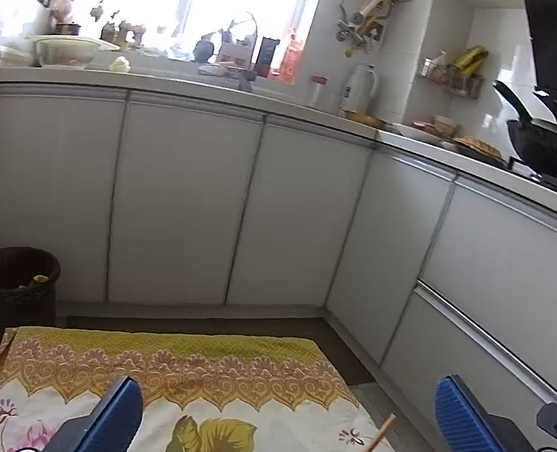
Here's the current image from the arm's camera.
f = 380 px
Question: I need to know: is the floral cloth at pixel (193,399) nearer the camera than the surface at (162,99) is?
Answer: yes

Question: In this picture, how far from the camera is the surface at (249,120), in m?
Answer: approx. 1.081 metres

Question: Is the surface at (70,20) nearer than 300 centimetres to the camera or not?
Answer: yes

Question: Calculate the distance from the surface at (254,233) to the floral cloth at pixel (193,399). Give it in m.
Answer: approx. 0.733 metres

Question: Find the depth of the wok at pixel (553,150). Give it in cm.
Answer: approx. 81.5 centimetres

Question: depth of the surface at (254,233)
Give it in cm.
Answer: approx. 122.4 centimetres

